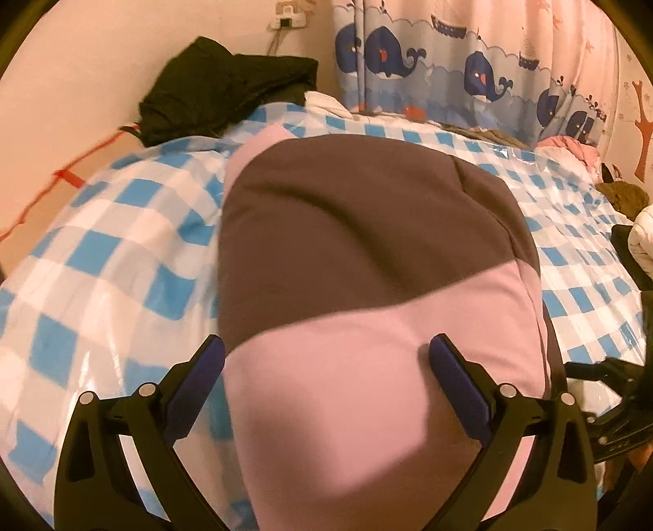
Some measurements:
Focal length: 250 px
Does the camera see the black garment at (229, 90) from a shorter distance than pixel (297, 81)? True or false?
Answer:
true
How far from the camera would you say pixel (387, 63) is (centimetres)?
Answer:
70.1 cm
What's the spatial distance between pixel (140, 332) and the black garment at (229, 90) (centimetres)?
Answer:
61.1 cm
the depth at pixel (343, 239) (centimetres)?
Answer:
14.0 cm
